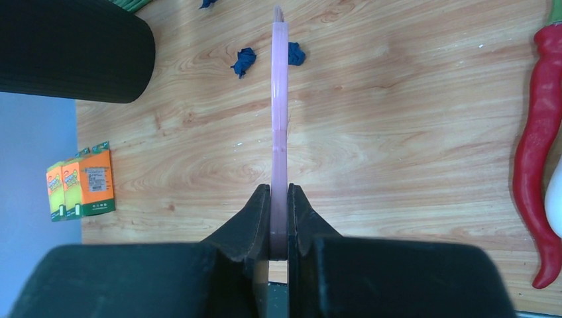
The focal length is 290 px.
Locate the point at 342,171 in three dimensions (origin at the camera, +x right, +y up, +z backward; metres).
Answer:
(0.083, -0.019, -0.368)

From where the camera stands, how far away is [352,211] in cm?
36.0

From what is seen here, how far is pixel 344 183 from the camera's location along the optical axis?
366 millimetres

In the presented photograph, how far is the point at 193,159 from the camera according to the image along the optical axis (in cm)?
50.7

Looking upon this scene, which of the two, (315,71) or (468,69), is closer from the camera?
(468,69)

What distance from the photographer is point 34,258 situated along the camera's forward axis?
66.6cm

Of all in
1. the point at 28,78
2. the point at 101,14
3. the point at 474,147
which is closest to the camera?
the point at 474,147

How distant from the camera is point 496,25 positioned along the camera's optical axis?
0.287 metres

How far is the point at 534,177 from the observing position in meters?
0.256

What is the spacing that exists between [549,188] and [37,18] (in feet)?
2.055

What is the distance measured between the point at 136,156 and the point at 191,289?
63.1 cm

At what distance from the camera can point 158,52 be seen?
22.07 inches

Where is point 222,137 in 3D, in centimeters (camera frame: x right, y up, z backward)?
(-9.2, 3.3, -47.3)

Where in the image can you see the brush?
(280, 132)

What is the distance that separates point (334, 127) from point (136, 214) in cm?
45.5

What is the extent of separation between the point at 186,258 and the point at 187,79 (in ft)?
1.740

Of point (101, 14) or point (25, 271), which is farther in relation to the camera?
point (25, 271)

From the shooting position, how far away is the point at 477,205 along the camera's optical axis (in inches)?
11.54
